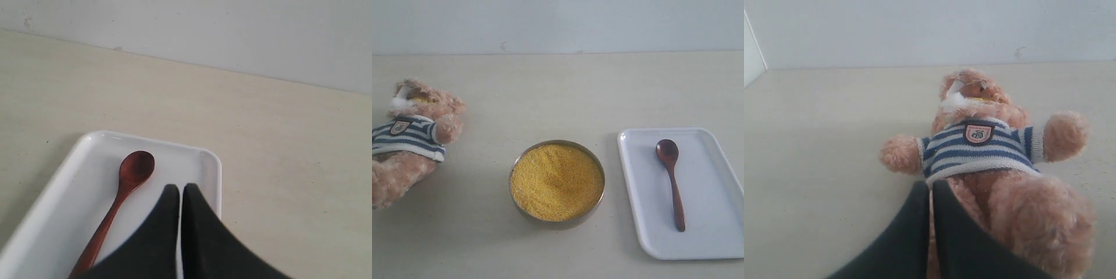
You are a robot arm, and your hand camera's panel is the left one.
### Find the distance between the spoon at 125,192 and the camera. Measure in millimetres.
324

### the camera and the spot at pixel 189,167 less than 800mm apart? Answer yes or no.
yes

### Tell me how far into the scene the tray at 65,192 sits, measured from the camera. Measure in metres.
0.324

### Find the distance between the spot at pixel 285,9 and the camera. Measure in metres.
0.565

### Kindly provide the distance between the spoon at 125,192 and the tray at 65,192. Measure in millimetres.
68

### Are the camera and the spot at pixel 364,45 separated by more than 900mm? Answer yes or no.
no

